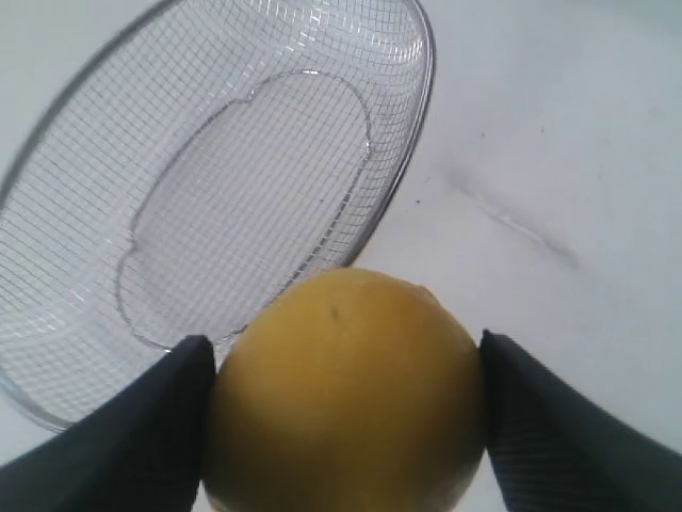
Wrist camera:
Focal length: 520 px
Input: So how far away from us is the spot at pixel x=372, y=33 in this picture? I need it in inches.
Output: The depth is 13.0 inches.
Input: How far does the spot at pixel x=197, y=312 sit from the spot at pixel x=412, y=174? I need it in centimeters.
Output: 15.5 centimeters or so.
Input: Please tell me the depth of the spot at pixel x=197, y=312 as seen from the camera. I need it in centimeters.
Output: That's 31.7 centimeters.
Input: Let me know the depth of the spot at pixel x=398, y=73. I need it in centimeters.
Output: I'd estimate 31.9 centimeters.
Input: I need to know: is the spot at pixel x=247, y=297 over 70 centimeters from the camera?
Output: no
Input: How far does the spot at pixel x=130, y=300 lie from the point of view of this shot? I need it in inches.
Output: Roughly 13.0 inches from the viewpoint.
